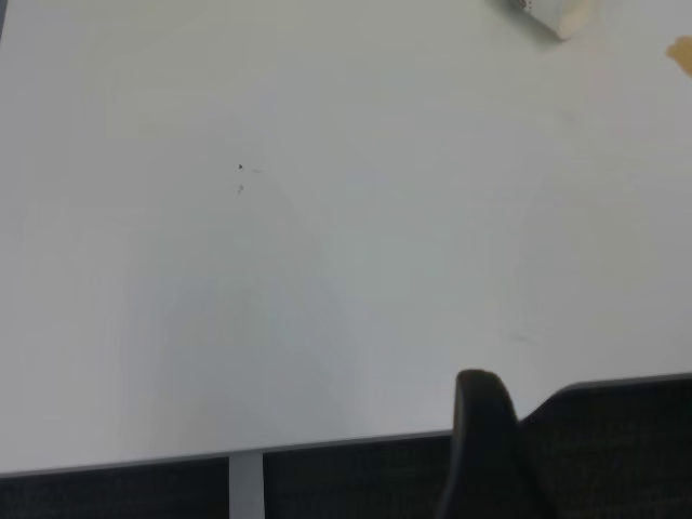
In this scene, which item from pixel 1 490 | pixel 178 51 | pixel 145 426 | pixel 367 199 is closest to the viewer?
pixel 145 426

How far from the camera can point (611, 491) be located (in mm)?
1262

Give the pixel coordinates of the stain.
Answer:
(681,51)

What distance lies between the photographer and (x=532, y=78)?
23.54 inches

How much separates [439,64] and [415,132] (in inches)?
3.18

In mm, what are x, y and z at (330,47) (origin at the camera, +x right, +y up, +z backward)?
(-21, 205, -619)

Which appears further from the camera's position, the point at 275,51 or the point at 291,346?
the point at 275,51

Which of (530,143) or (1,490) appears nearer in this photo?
(530,143)

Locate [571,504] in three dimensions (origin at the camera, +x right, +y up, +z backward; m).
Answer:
(0.408, -0.445, -1.253)

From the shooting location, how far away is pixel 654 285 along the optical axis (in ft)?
1.685

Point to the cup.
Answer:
(555,10)

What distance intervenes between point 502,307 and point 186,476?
0.979 m

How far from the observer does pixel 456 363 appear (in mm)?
484

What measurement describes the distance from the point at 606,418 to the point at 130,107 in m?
1.103

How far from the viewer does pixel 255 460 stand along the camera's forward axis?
129.6 centimetres

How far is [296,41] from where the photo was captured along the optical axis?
24.45 inches

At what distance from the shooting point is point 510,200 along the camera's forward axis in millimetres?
546

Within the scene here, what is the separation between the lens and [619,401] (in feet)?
4.381

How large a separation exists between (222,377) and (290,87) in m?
0.273
